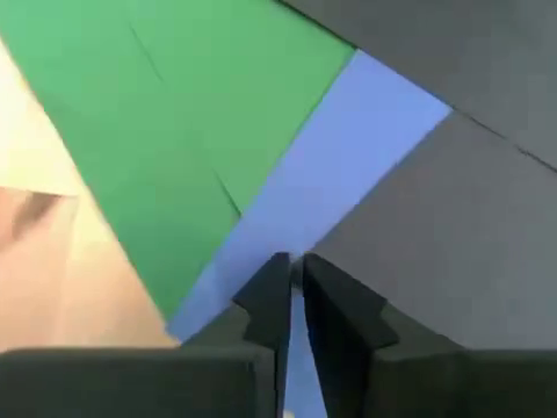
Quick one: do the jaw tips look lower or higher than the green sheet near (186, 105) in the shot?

lower

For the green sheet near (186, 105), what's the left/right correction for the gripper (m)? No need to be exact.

left by 0.04 m

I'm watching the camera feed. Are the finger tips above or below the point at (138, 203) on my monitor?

below

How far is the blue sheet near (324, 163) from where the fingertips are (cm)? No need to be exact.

4 cm

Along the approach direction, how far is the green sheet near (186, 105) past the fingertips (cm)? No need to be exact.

3 cm

